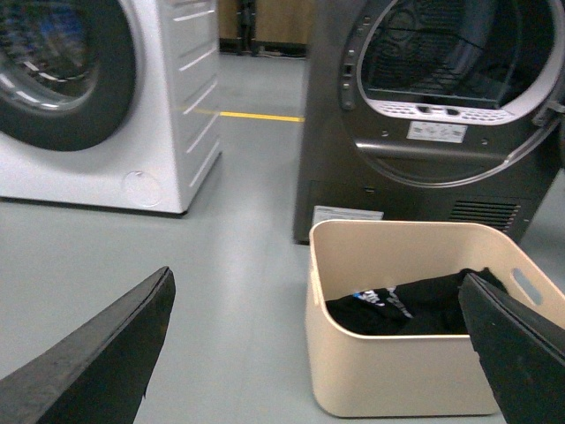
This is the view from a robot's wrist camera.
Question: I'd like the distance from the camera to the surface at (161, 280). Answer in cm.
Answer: Roughly 9.1 centimetres from the viewpoint.

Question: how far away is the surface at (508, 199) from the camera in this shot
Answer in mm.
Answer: The surface at (508, 199) sits about 847 millimetres away.

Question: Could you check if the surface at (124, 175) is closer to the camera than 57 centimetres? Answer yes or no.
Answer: No.

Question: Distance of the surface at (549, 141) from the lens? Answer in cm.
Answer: I'd say 77.4 centimetres.

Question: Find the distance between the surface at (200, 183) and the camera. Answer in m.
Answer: The camera is 1.151 metres from the surface at (200, 183).

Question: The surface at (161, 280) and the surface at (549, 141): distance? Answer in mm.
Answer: 944 millimetres

